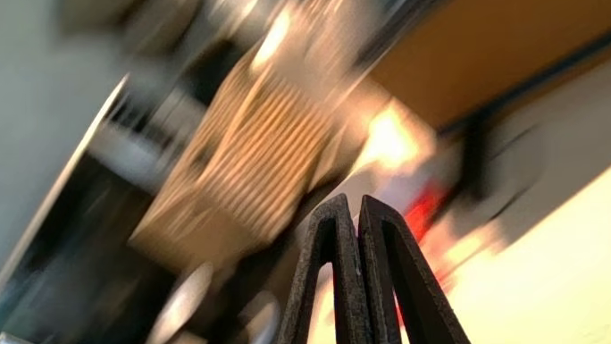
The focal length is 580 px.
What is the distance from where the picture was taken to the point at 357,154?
0.86 meters

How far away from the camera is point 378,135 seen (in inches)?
32.27

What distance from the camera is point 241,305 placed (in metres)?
0.80

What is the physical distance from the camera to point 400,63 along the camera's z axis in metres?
0.60

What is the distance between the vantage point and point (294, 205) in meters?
0.86
